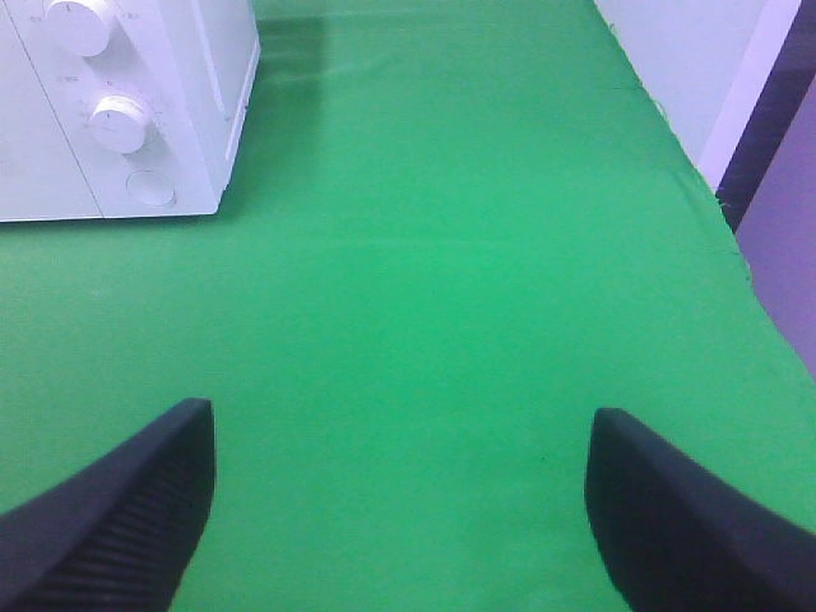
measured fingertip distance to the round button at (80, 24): 39 cm
